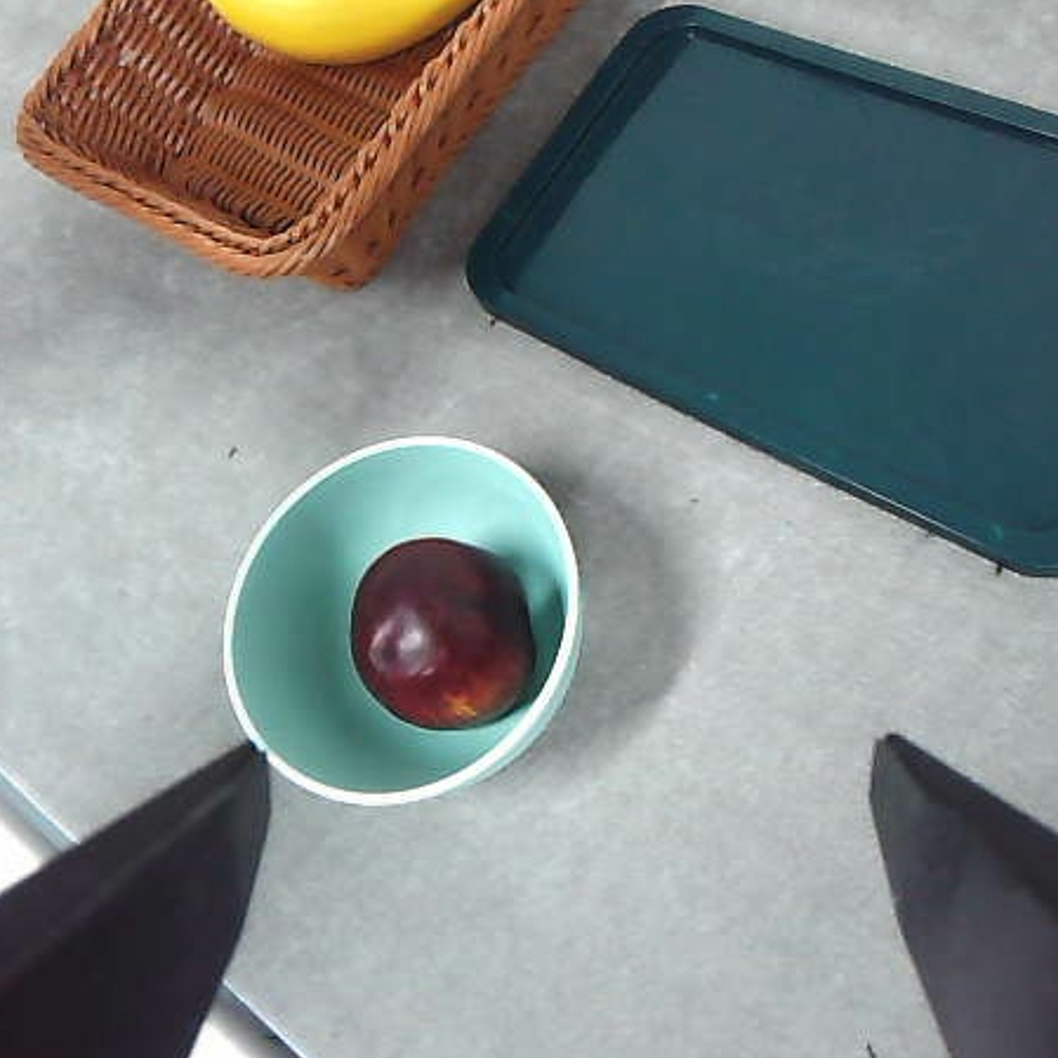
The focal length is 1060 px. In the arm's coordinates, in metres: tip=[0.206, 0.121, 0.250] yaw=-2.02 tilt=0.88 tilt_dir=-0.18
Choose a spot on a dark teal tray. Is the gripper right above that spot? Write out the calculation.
Dark teal tray: pixel (967, 302)
Going straight down, the gripper lands at: (799, 945)
Offset right in the image ≈ 0.078 m
Offset up in the image ≈ 0.210 m
Image right, in the arm's axes = (cos(yaw), sin(yaw)) = (cos(-2.02), sin(-2.02)) = (-0.434, -0.901)
Image up, in the arm's axes = (-sin(yaw), cos(yaw)) = (0.901, -0.434)
Move = offset right · image right + offset up · image up = 0.078 · (-0.434, -0.901) + 0.210 · (0.901, -0.434) = (0.155, -0.161) m
New position = tip + move = (0.206, 0.121) + (0.155, -0.161) = (0.361, -0.040) m
Distance to move = √(0.155² + (-0.161)²) = 0.223 m
Lined up (within 0.02 m)? 0.223 ≥ 0.02, so no
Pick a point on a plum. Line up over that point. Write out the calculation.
Plum: pixel (444, 649)
Going straight down, the gripper lands at: (799, 945)
Offset right in the image ≈ -0.093 m
Offset up in the image ≈ 0.081 m
Image right, in the arm's axes = (cos(yaw), sin(yaw)) = (cos(-2.02), sin(-2.02)) = (-0.434, -0.901)
Image up, in the arm's axes = (-sin(yaw), cos(yaw)) = (0.901, -0.434)
Move = offset right · image right + offset up · image up = -0.093 · (-0.434, -0.901) + 0.081 · (0.901, -0.434) = (0.113, 0.049) m
New position = tip + move = (0.206, 0.121) + (0.113, 0.049) = (0.319, 0.170) m
Distance to move = √(0.113² + 0.049²) = 0.123 m
Lined up to begin with (within 0.02 m)? 0.123 ≥ 0.02, so no
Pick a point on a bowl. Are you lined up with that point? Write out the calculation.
Bowl: pixel (302, 703)
Going straight down, the gripper lands at: (799, 945)
Offset right in the image ≈ -0.153 m
Offset up in the image ≈ 0.074 m
Image right, in the arm's axes = (cos(yaw), sin(yaw)) = (cos(-2.02), sin(-2.02)) = (-0.434, -0.901)
Image up, in the arm's axes = (-sin(yaw), cos(yaw)) = (0.901, -0.434)
Move = offset right · image right + offset up · image up = -0.153 · (-0.434, -0.901) + 0.074 · (0.901, -0.434) = (0.133, 0.106) m
New position = tip + move = (0.206, 0.121) + (0.133, 0.106) = (0.339, 0.227) m
Distance to move = √(0.133² + 0.106²) = 0.170 m
Lined up (within 0.02 m)? 0.170 ≥ 0.02, so no
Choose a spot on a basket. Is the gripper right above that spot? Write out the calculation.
Basket: pixel (276, 166)
Going straight down, the gripper lands at: (799, 945)
Offset right in the image ≈ -0.204 m
Offset up in the image ≈ 0.333 m
Image right, in the arm's axes = (cos(yaw), sin(yaw)) = (cos(-2.02), sin(-2.02)) = (-0.434, -0.901)
Image up, in the arm's axes = (-sin(yaw), cos(yaw)) = (0.901, -0.434)
Move = offset right · image right + offset up · image up = -0.204 · (-0.434, -0.901) + 0.333 · (0.901, -0.434) = (0.389, 0.039) m
New position = tip + move = (0.206, 0.121) + (0.389, 0.039) = (0.595, 0.160) m
Distance to move = √(0.389² + 0.039²) = 0.391 m
Lined up (within 0.02 m)? 0.391 ≥ 0.02, so no
